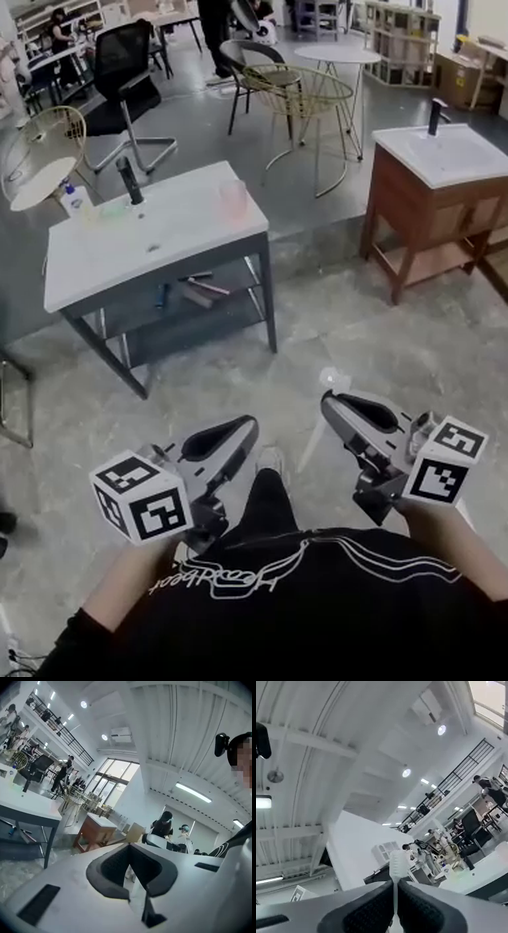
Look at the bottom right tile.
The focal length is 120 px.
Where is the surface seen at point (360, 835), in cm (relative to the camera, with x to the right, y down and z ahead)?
(-66.6, 86.8, 365.8)

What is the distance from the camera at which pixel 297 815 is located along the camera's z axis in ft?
6.925

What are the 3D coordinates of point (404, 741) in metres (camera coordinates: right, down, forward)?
(1.036, -3.237, 5.500)

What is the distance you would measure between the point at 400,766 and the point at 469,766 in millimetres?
3844

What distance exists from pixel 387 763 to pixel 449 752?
369.1 centimetres

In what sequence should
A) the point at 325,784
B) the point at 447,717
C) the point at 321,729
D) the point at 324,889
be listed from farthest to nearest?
the point at 447,717
the point at 324,889
the point at 325,784
the point at 321,729

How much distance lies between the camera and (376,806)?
26.649 ft

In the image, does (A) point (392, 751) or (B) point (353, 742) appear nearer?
(B) point (353, 742)

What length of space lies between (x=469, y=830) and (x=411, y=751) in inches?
217.28

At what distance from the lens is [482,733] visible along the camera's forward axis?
447.9cm

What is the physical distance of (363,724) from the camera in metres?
1.537

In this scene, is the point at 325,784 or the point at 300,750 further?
the point at 325,784

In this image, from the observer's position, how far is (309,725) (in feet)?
4.108

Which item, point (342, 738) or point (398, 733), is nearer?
point (342, 738)

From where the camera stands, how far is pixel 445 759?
633.6 cm

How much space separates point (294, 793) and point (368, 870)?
242.3 cm

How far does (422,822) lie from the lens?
22.517 ft

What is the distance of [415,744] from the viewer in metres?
5.856

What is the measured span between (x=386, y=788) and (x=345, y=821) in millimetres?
4338

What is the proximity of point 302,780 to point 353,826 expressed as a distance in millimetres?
2303

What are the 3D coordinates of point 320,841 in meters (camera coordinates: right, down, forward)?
(-1.461, 0.778, 2.626)

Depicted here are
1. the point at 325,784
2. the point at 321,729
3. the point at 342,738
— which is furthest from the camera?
the point at 325,784

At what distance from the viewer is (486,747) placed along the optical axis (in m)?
4.600
